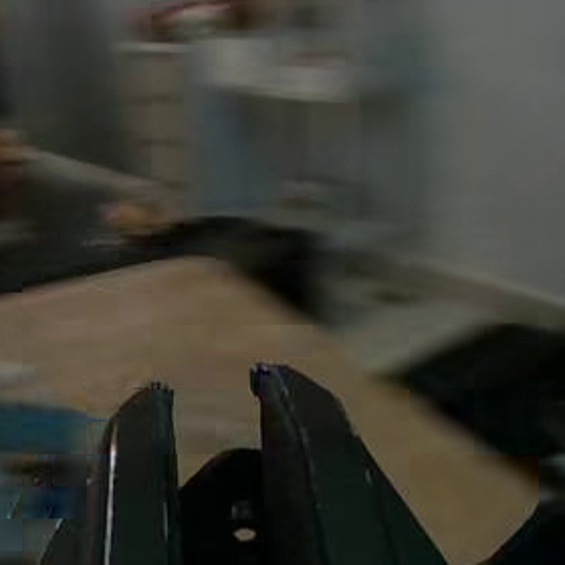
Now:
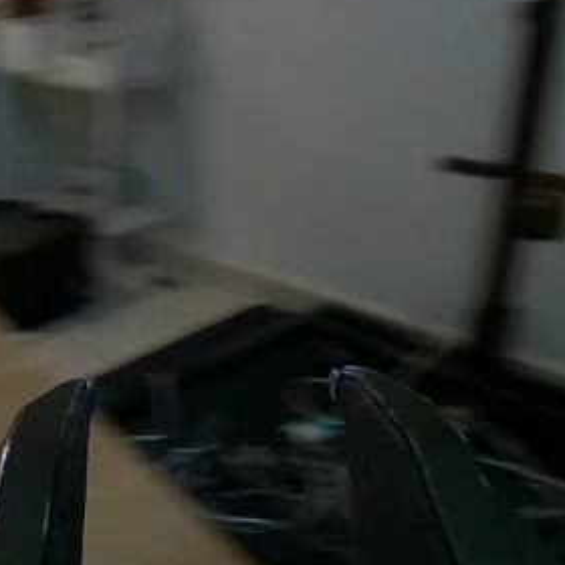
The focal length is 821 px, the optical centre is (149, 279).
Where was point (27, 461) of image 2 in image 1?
on the gripper
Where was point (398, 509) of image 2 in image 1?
on the gripper
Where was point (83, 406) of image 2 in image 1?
on the gripper
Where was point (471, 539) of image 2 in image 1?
on the gripper
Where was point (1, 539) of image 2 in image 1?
on the gripper
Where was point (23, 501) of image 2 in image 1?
on the gripper
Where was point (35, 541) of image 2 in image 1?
on the gripper
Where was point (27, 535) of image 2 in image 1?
on the gripper
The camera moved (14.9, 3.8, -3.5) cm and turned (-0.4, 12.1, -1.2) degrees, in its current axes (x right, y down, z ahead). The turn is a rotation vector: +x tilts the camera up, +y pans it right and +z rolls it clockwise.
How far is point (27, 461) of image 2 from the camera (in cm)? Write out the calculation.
In image 1: it moves with the camera, so can't triangulate
Estimated depth ≈ 8.6 cm
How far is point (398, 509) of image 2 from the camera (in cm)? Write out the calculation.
In image 1: it moves with the camera, so can't triangulate
Estimated depth ≈ 8.4 cm
